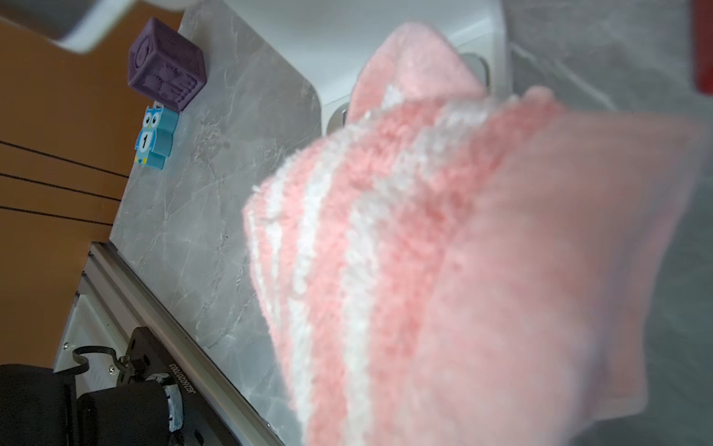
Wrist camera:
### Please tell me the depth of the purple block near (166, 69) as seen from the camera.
34.0 centimeters

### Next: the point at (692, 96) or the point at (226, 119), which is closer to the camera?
the point at (692, 96)

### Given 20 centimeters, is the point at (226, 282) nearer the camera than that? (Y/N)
N

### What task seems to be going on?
Handling or moving a striped cloth.

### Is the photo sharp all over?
No, it's partly blurry.

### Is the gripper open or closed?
The gripper's fingers can't be seen clearly enough to tell.

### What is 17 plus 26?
43

